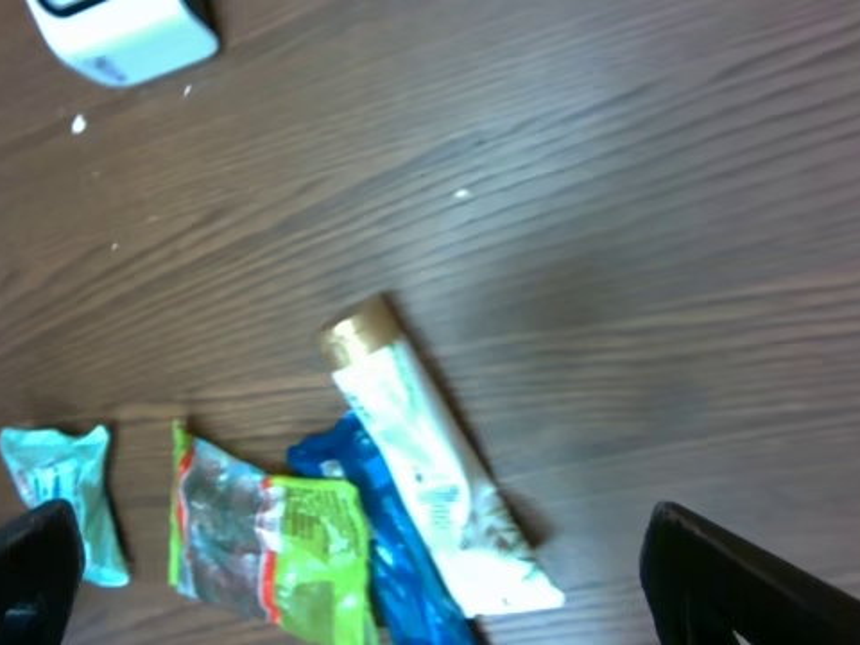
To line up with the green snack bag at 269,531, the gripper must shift left.
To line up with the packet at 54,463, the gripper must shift left.
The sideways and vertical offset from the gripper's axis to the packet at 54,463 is 22.2 cm left and 19.7 cm down.
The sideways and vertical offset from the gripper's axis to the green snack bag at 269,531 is 5.8 cm left and 20.5 cm down.
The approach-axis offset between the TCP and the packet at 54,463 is 26.4 cm.
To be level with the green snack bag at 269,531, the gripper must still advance 20.8 cm.
